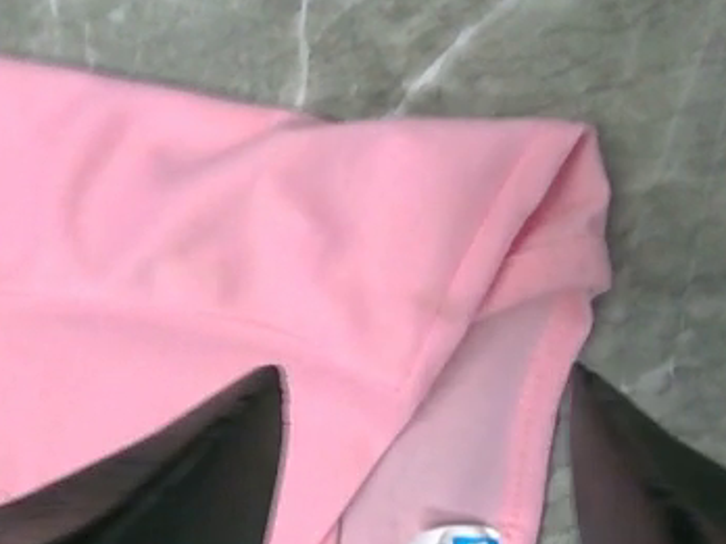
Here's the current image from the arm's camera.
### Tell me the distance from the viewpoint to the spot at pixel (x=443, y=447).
Approx. 24.6 cm

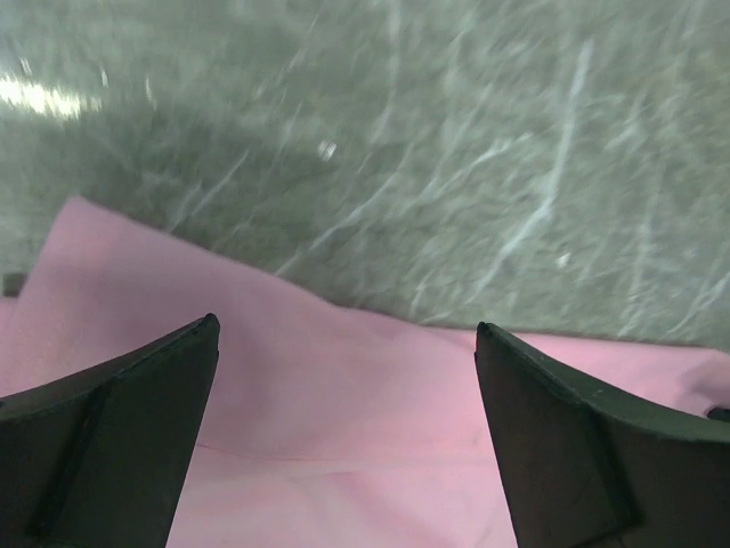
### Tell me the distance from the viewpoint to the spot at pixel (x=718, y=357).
Approx. 44.1 cm

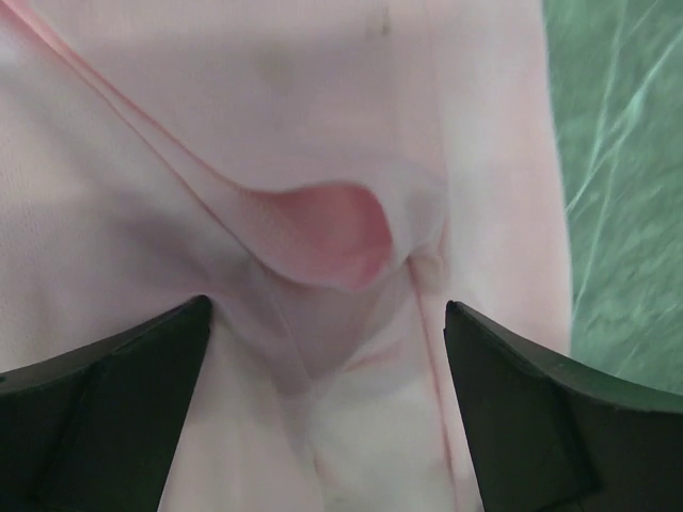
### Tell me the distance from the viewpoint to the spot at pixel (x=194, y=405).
Approx. 16.1 cm

